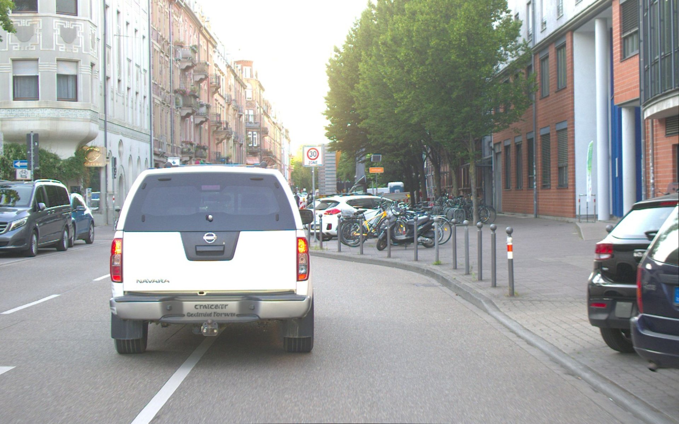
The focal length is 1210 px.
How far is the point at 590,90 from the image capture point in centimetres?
4450

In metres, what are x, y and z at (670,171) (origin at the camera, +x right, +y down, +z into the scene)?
(9.00, -0.97, 32.72)

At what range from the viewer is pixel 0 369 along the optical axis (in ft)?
34.4

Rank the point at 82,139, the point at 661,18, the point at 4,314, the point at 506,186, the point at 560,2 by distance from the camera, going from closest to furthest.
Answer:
the point at 4,314 < the point at 661,18 < the point at 560,2 < the point at 82,139 < the point at 506,186

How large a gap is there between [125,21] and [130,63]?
228 cm

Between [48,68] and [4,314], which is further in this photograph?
[48,68]

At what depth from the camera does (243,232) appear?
10.2 meters

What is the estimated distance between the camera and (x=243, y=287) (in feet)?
33.5

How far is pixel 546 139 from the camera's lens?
170ft

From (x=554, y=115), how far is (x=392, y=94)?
26.0ft

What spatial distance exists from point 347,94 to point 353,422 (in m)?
62.7

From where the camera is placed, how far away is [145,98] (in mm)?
68591

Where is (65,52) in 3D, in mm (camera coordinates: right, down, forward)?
(-11421, -6501, 51028)

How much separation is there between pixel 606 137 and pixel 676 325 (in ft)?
123

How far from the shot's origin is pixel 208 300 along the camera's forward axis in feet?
33.6

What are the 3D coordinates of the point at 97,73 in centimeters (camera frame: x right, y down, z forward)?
(-1032, -576, 5218)

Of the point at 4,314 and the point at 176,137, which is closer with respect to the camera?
the point at 4,314

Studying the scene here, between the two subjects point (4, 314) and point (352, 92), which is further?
point (352, 92)

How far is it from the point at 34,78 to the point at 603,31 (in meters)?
23.6

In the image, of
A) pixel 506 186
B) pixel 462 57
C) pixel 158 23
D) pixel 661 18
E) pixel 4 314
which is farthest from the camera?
pixel 158 23

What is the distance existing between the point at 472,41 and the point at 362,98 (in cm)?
2627

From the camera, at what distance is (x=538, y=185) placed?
180 feet

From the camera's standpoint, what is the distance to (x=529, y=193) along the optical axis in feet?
188
